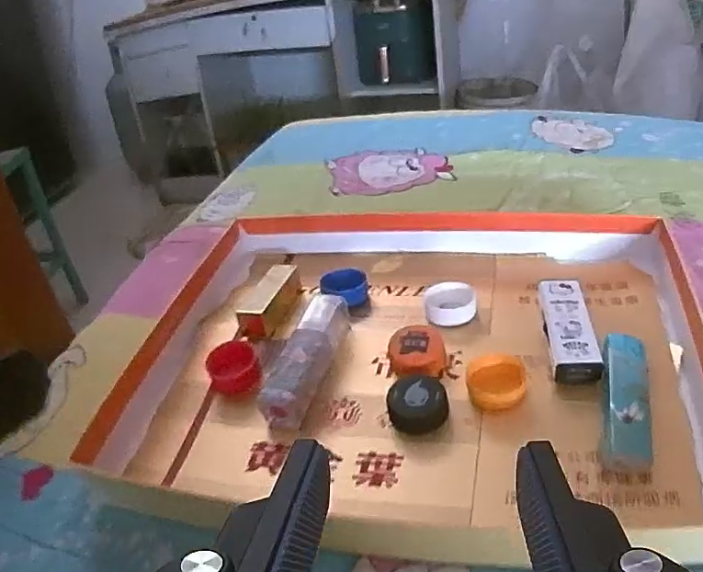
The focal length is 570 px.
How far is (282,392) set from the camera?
10.77 inches

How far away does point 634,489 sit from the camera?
0.698ft

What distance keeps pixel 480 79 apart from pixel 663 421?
196.7cm

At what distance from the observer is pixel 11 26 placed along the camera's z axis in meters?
2.149

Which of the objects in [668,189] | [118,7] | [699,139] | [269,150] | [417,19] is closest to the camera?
[668,189]

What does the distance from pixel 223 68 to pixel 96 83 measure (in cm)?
103.0

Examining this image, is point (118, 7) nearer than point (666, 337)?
No

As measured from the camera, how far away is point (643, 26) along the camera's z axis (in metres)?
1.269

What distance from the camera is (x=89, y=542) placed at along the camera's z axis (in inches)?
9.35

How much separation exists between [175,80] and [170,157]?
14.63 inches

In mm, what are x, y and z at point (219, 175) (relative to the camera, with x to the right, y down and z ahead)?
(-507, -418, 2092)

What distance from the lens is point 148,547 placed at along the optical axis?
23.3cm

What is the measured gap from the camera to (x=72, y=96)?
2598mm

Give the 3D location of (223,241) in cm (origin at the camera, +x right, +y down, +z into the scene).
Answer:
(-9.1, -3.2, 39.6)

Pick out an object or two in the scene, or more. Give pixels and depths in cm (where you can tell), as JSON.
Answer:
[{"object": "orange printed lid", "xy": [417, 348], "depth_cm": 29.0}, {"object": "clear plastic box", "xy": [302, 357]}, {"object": "gold box", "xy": [270, 300], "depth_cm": 33.6}, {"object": "teal box", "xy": [624, 398], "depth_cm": 23.9}, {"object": "white remote", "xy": [569, 329], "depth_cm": 28.1}, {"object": "green stool", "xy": [48, 222], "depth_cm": 156.6}]

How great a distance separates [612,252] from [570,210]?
0.081 meters

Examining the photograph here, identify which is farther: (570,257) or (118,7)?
(118,7)

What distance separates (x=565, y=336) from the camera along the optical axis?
0.914 feet
